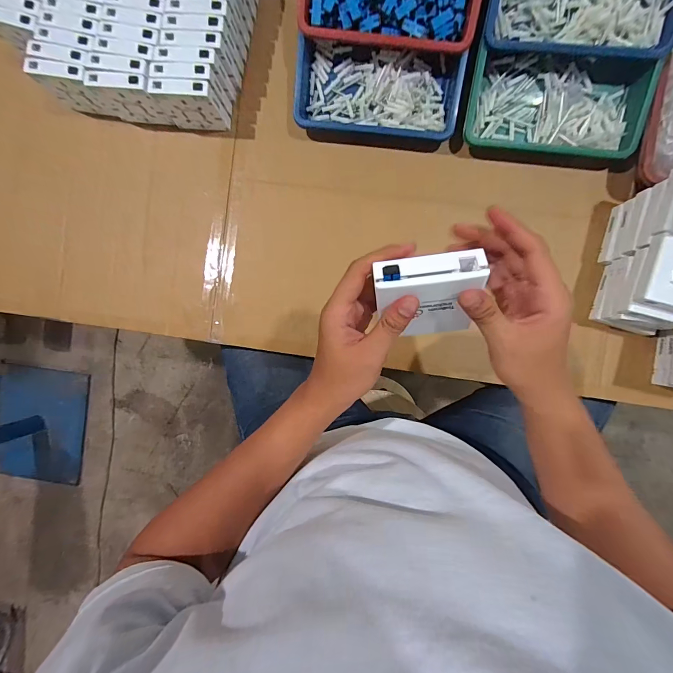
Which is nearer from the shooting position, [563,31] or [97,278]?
[563,31]

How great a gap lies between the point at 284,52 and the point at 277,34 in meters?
0.03

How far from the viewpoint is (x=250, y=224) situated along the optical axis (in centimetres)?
55.8

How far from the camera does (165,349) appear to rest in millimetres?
1339

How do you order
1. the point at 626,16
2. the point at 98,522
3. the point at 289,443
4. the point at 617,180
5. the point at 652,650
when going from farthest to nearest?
the point at 98,522 → the point at 617,180 → the point at 626,16 → the point at 289,443 → the point at 652,650

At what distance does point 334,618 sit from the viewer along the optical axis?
17.0cm

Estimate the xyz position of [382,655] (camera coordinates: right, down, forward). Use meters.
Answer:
(0.022, 0.149, 0.158)

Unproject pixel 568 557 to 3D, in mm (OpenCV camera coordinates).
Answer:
(160, 152, 232)

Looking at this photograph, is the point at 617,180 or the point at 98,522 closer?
the point at 617,180

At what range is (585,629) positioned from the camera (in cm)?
18.8

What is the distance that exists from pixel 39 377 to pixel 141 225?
1179mm

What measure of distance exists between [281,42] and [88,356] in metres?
1.29

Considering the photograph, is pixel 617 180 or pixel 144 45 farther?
pixel 617 180

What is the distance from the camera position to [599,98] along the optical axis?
481mm

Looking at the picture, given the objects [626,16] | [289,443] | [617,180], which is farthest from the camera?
[617,180]

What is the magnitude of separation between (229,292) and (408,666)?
1.680 feet

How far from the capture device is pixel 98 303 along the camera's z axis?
0.57 meters

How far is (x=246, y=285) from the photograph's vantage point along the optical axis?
0.57 m

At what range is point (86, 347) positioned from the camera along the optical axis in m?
1.33

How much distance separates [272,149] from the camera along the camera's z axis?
548mm

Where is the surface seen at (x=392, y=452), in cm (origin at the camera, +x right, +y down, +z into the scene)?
(5.7, 11.7, 34.3)

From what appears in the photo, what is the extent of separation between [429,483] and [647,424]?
1396 mm

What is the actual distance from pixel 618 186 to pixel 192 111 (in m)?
0.65
